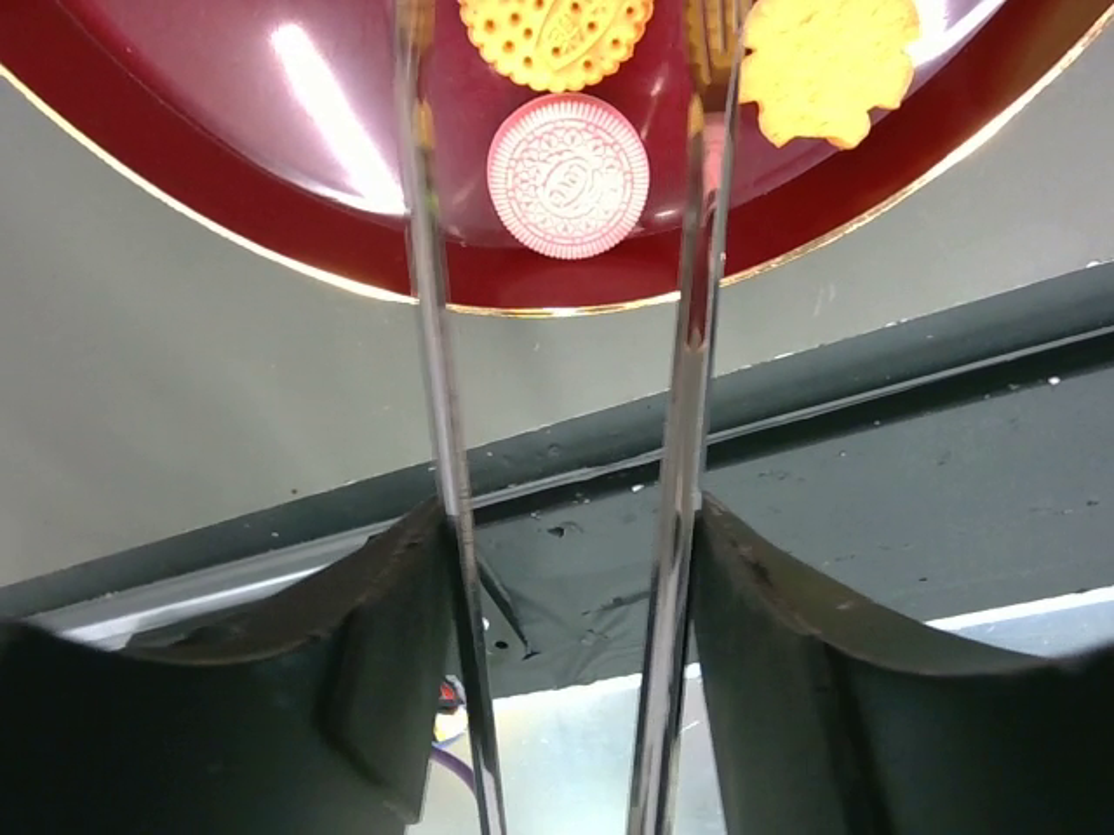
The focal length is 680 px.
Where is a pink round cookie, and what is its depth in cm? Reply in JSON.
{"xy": [566, 157], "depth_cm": 18.4}
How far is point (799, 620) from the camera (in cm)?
7.9
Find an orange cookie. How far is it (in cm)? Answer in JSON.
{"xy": [550, 44], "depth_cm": 16.3}
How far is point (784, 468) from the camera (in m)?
0.260
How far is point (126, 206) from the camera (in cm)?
20.9
